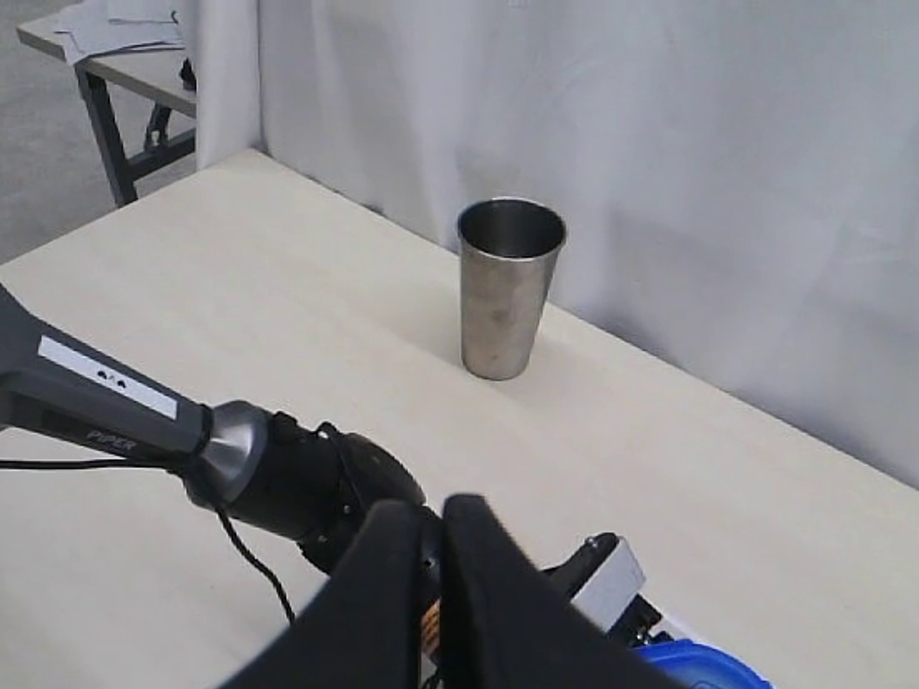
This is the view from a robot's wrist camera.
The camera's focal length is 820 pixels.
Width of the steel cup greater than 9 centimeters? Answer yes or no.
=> No.
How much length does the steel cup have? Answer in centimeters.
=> 15.8 centimeters.
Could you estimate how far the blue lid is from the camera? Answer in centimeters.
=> 35.7 centimeters.
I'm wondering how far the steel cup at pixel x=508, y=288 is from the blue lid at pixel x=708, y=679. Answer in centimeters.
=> 36.1 centimeters.
